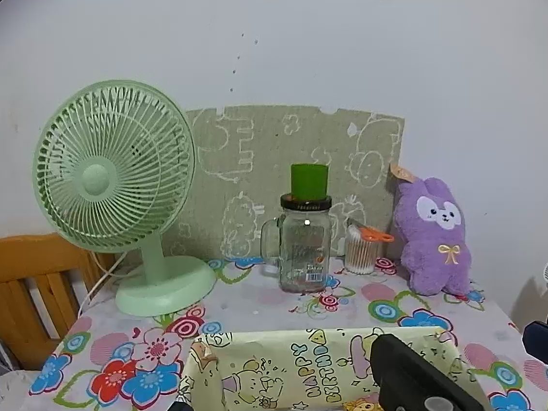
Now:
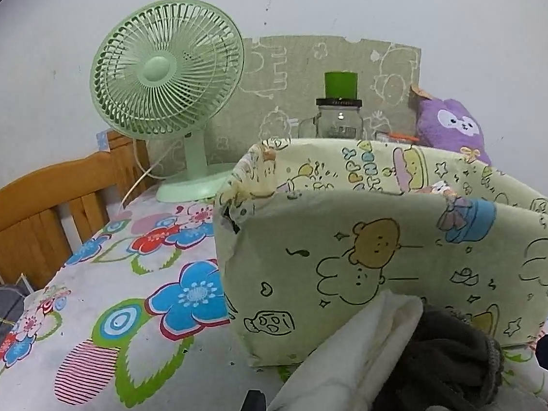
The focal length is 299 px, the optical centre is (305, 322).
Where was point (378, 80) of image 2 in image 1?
[353, 159]
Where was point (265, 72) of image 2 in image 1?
[230, 150]
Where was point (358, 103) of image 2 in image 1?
[327, 204]
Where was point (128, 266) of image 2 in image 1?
out of view
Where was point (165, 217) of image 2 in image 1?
[122, 342]
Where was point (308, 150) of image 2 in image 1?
[252, 349]
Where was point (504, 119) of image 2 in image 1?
[489, 195]
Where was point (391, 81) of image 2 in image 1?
[368, 160]
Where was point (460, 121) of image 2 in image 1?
[441, 210]
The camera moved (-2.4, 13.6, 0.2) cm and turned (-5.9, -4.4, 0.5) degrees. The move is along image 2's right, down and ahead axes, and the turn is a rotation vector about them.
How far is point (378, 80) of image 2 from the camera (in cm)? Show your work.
Match in image 1: (353, 159)
Lens distortion: too large to triangulate
Estimated depth ≈ 42.6 cm
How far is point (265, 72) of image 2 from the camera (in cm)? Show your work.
Match in image 1: (230, 150)
Lens distortion: too large to triangulate
Estimated depth ≈ 41.1 cm
